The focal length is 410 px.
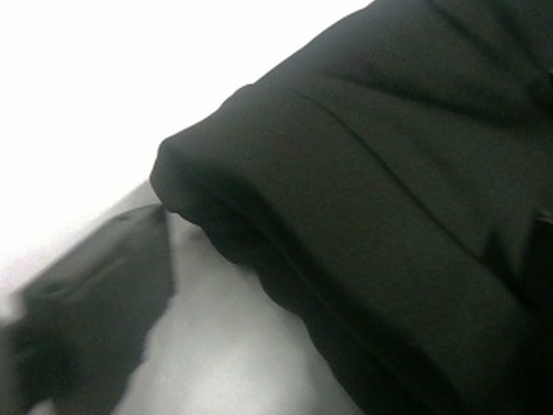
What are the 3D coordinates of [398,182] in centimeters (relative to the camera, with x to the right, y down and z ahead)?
(3.3, -0.7, 10.7)

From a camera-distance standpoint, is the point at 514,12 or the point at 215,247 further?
the point at 514,12

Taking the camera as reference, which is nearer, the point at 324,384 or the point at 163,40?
the point at 324,384

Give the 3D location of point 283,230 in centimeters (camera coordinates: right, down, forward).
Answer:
(0.2, 0.5, 8.9)

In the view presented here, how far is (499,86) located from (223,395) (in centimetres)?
13.5

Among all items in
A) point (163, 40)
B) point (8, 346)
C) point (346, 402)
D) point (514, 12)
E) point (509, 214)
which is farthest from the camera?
point (514, 12)

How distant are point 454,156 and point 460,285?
43 millimetres

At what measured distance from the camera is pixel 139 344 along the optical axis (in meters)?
0.077

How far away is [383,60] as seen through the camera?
5.09 inches

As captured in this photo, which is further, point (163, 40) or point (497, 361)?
point (163, 40)

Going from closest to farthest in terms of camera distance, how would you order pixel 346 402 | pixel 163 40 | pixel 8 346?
1. pixel 8 346
2. pixel 346 402
3. pixel 163 40

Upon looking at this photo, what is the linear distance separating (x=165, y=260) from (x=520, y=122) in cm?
12.7

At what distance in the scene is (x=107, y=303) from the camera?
0.066 m

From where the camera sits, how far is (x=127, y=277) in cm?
7.1

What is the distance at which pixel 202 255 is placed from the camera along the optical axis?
3.53 inches

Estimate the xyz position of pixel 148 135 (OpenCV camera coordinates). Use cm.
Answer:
(-3.5, -2.0, 11.6)

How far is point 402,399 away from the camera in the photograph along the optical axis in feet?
0.274

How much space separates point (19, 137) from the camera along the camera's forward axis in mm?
109

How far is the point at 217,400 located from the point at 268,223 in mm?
40

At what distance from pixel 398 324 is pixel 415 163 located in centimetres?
4.8

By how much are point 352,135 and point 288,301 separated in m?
0.050

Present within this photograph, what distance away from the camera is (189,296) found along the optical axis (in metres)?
0.090

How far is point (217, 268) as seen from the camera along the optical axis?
0.089m
